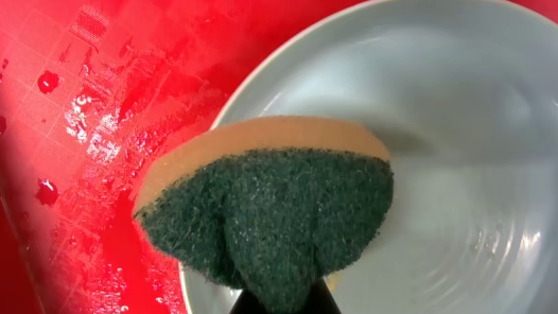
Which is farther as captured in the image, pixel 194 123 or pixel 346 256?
pixel 194 123

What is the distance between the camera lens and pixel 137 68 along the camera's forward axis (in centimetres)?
13.1

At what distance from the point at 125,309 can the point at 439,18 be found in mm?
168

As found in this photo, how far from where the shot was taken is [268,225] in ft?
0.23

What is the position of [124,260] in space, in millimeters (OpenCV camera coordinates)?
(-63, 42, 141)

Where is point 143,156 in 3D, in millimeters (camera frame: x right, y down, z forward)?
(-53, 0, 136)

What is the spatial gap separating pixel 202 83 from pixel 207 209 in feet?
0.24

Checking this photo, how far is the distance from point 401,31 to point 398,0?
1.3 cm

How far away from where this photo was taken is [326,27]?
4.67 inches

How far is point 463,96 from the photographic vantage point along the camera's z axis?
136mm

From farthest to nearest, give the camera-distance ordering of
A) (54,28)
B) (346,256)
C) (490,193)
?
(490,193) > (54,28) > (346,256)

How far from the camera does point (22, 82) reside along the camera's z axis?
0.419ft

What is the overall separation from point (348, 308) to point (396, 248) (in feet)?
0.11

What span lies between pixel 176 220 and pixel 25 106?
0.10 meters

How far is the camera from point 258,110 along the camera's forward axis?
5.11 inches

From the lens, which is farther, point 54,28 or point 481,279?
point 481,279

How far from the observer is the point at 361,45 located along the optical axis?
0.13 metres

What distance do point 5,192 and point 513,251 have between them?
0.21m

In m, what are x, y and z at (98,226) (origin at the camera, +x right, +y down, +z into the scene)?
(-0.072, 0.028, 0.138)

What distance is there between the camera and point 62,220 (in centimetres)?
13.7

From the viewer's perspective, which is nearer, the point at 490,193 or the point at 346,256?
the point at 346,256

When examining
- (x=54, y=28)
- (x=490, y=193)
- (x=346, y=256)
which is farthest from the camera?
(x=490, y=193)

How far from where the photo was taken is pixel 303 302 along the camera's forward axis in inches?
2.92
